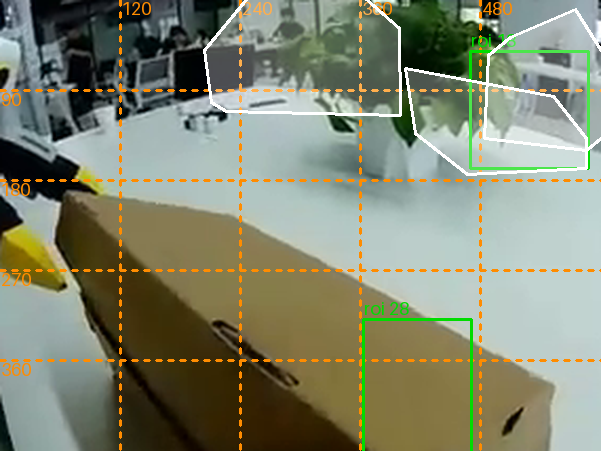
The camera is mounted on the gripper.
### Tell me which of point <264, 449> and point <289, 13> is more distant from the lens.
Point <289, 13>.

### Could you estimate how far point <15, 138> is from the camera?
27.8 cm.

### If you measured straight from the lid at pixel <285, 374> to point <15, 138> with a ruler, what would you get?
28.3 cm.

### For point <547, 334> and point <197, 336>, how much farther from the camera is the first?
20.6 cm.

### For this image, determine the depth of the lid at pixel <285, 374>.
12.2 cm.

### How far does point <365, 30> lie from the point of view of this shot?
55.6 cm.

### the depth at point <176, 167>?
87.1 cm.

